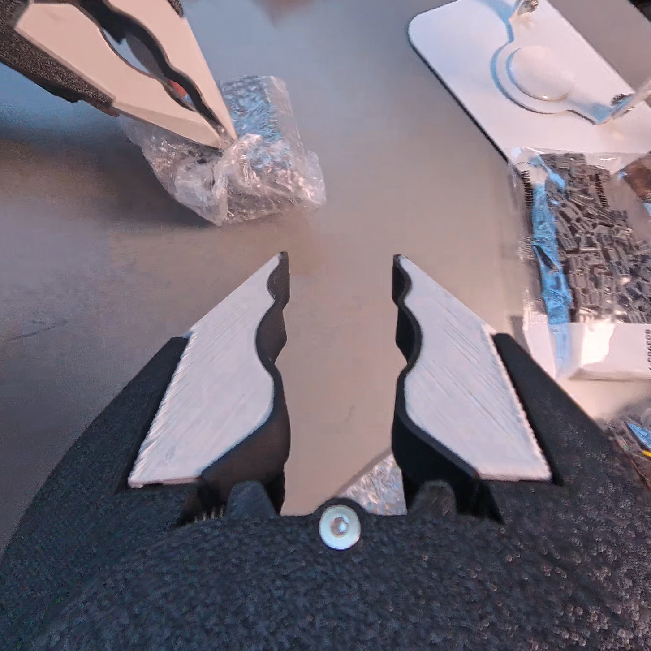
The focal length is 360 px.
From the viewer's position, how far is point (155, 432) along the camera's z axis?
0.073 meters

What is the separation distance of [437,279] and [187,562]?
0.792 ft

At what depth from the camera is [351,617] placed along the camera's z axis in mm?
47

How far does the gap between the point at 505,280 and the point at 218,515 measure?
0.258 m

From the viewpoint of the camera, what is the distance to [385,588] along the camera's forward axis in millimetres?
49

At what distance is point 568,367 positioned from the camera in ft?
0.777

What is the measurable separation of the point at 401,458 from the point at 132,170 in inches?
11.02

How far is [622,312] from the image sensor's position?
24.1 cm

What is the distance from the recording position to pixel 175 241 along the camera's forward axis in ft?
0.829

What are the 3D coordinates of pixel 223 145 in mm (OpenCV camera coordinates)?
(-62, -112, 216)

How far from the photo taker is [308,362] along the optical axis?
0.791 feet

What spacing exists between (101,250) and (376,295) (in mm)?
189

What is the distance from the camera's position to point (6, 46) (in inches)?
6.00

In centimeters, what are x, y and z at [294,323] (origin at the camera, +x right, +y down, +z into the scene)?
(-2.0, -0.3, 24.6)

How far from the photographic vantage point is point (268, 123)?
226 millimetres

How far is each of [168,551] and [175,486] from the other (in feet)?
0.042

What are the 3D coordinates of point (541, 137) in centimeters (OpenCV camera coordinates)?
(19.0, -16.6, 29.3)

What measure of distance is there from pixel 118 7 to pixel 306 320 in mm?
190
